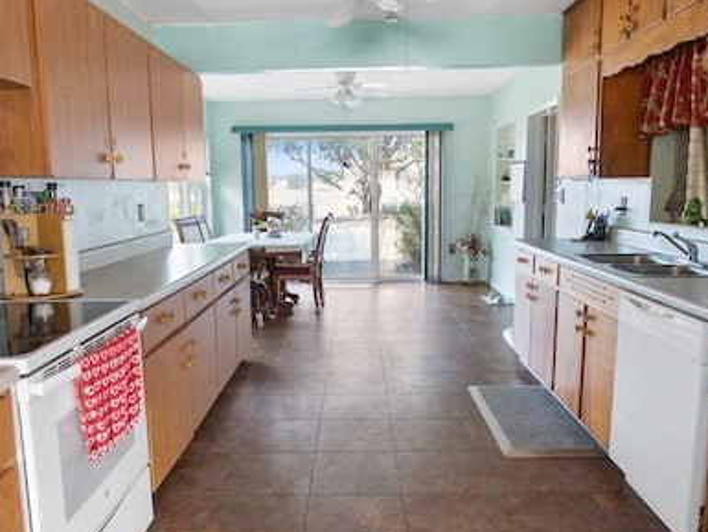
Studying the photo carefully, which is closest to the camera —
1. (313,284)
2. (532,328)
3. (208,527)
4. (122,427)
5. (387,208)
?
(122,427)

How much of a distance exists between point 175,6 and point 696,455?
3.75 metres

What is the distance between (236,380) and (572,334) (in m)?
2.14

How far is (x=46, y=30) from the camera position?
2152 mm

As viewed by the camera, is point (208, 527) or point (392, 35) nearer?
point (208, 527)

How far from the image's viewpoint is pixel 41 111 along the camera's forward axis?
83.0 inches

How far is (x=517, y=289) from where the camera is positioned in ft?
13.2

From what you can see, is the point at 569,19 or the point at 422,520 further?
the point at 569,19

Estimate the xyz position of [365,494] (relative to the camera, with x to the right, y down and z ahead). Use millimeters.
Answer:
(46, 952, 2410)

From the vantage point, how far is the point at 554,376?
3229 mm

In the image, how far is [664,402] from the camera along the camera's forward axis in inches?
80.6

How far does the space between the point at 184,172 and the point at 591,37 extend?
8.83ft

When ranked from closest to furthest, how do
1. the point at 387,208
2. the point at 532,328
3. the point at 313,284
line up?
1. the point at 532,328
2. the point at 313,284
3. the point at 387,208

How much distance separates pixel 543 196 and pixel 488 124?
203 cm

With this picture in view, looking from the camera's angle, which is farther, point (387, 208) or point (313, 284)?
point (387, 208)

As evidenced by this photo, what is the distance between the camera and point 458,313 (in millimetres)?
5808

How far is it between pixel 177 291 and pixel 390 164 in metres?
5.54

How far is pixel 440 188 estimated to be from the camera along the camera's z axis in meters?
7.59

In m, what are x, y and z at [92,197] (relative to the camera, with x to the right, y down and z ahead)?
(-1.40, -0.36, 3.16)

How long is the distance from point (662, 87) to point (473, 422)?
208 cm

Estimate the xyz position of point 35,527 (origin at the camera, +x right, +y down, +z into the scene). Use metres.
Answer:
(-0.77, 0.64, 1.40)

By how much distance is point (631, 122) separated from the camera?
349 cm

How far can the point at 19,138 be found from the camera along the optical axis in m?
2.13
